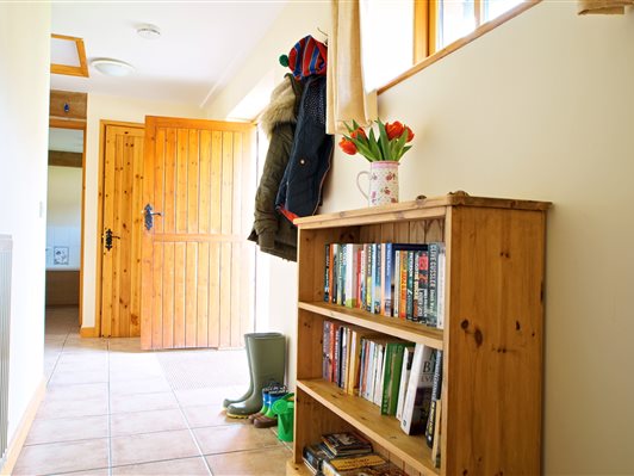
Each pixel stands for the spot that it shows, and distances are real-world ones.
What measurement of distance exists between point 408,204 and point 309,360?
98cm

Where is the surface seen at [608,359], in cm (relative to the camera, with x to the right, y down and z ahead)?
(62, 26, 108)

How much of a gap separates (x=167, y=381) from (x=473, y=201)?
2.77m

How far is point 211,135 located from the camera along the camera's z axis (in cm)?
430

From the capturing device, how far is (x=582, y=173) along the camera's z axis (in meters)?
1.15

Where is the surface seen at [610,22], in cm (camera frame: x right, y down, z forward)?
(64, -47, 110)

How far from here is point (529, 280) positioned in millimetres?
1203

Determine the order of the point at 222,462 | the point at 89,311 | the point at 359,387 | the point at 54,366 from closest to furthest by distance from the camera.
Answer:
1. the point at 359,387
2. the point at 222,462
3. the point at 54,366
4. the point at 89,311

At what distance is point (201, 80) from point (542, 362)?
395cm

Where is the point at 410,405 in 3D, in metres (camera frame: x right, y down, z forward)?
(0.26, 0.46, 1.40)

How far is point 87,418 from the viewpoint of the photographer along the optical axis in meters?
2.58

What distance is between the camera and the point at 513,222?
118 cm

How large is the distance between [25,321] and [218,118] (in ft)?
9.41

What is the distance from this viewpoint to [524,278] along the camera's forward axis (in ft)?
3.93

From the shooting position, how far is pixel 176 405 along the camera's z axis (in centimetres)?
284

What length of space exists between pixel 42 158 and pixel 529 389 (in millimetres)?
2799

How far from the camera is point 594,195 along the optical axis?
1.12 meters

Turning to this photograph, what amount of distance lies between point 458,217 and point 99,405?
8.06ft

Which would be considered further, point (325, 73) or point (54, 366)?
point (54, 366)

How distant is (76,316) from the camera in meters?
6.22

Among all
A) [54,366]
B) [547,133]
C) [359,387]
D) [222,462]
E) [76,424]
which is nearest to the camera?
[547,133]

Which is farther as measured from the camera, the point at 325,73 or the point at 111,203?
the point at 111,203

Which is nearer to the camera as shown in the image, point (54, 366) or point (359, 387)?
point (359, 387)
